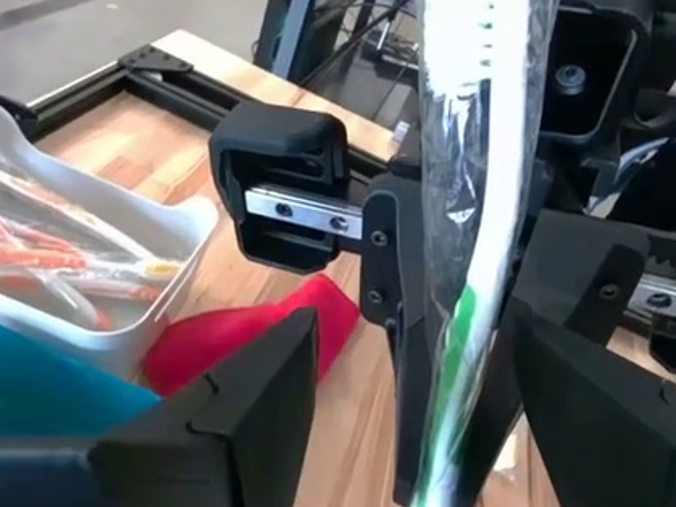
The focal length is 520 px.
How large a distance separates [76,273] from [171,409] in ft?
1.055

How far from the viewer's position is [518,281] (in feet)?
0.443

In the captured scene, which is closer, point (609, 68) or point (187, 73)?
point (609, 68)

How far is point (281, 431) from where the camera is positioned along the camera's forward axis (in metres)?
0.078

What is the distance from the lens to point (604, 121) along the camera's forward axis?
0.483 ft

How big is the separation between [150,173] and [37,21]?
2221mm

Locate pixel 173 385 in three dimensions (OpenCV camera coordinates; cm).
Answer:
(-10.9, 8.7, 35.5)

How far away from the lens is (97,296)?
1.190 ft

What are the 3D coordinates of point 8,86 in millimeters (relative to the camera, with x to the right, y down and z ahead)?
(-1147, -584, 1884)

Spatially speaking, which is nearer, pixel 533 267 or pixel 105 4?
pixel 533 267

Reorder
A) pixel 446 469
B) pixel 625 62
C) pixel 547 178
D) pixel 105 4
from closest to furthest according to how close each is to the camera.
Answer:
pixel 446 469 → pixel 625 62 → pixel 547 178 → pixel 105 4

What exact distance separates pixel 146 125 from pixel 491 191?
20.70 inches

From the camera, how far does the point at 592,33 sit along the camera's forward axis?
128 mm

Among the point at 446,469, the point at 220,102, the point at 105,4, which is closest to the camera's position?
the point at 446,469

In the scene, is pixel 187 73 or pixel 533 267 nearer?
pixel 533 267

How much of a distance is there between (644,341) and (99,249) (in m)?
0.554

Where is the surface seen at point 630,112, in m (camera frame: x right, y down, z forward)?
(0.086, -0.041, 0.147)

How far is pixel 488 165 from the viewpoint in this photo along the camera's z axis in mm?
87

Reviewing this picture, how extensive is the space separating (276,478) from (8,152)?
378mm

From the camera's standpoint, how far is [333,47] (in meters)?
2.243

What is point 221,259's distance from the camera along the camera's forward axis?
0.456 metres

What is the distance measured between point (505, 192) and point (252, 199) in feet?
0.370

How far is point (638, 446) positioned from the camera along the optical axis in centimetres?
6.3
